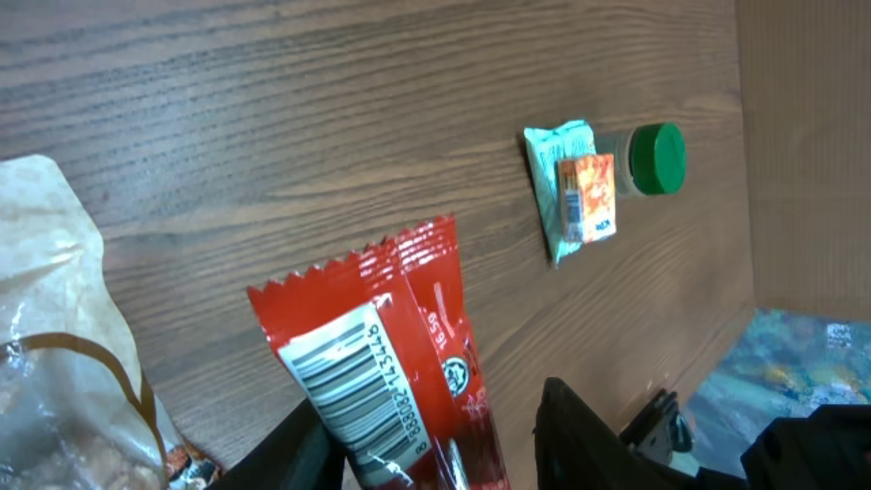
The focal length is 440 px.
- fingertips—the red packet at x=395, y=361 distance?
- 24 mm
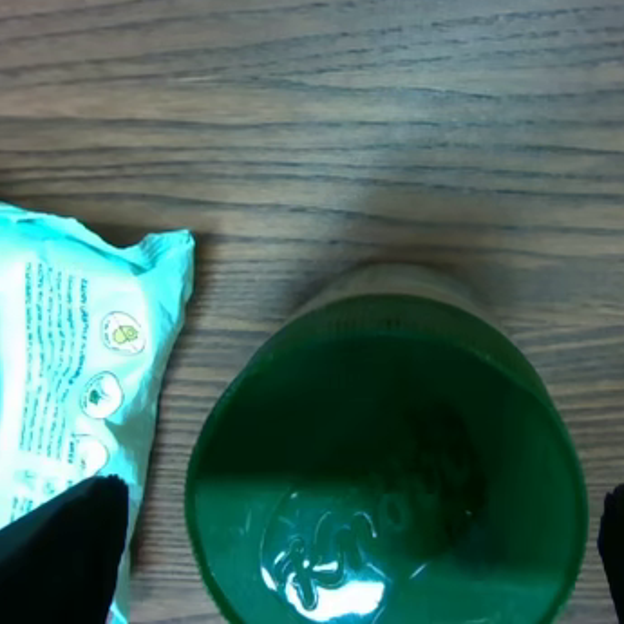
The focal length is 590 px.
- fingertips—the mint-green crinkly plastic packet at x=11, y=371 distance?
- 121 mm
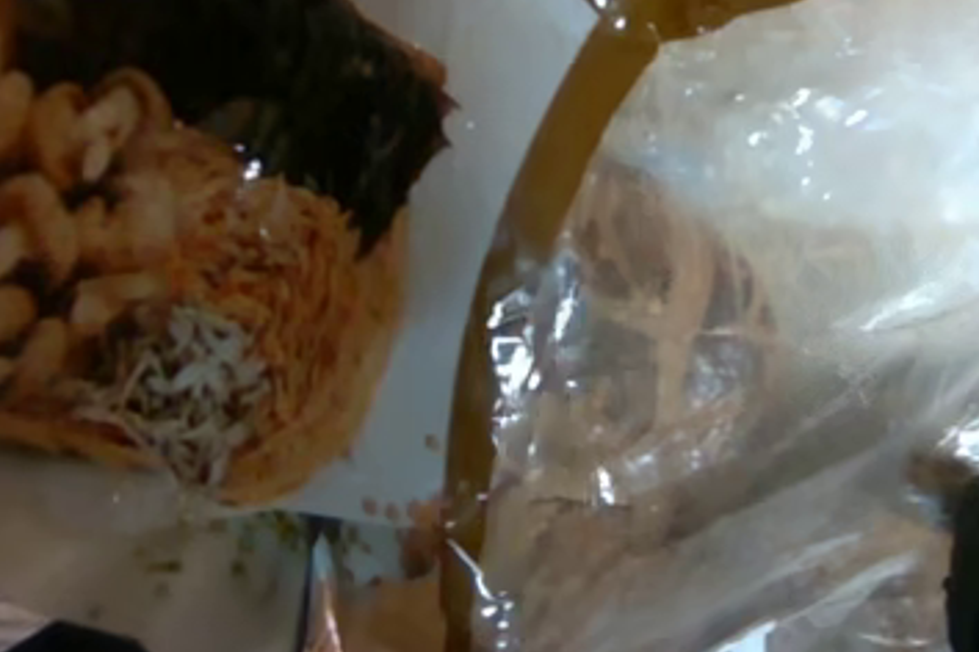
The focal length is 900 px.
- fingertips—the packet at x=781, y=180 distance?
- 41 mm
